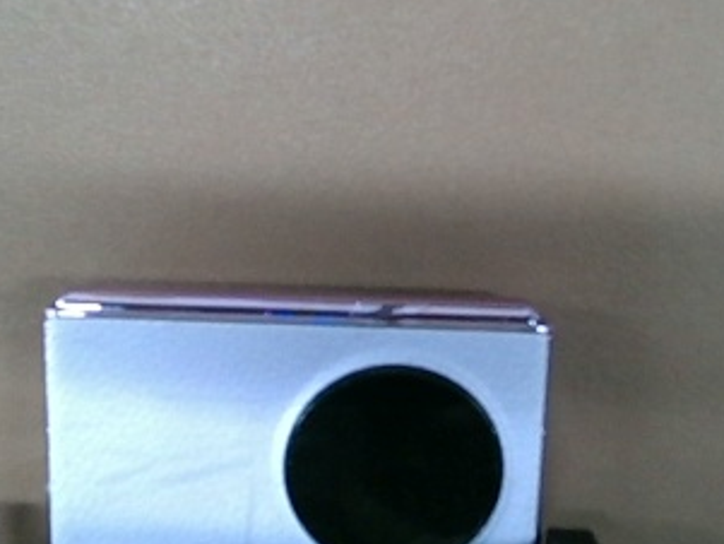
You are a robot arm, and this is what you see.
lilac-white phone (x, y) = (289, 453)
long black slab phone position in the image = Can't see any long black slab phone.
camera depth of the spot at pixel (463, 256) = 151 millimetres.
